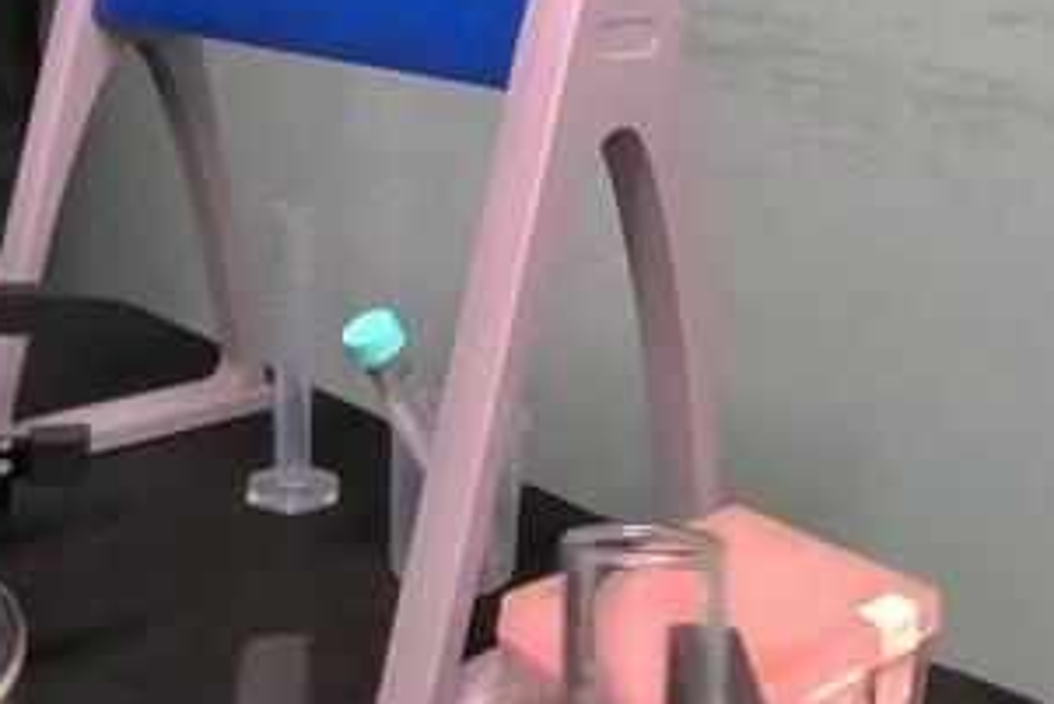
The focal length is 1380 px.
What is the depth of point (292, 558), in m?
0.559
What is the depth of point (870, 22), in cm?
76.3
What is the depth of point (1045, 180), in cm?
70.0
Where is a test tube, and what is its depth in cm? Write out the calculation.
Position in the image: (285, 492)
Edge pixels: (292, 201), (292, 513)
Apparent span = 513 - 201 = 312 px
Physical span: about 13.7 cm
Distance = focal length * physical span / apparent span = 1380 * 13.7 / 312 = 60.6 cm
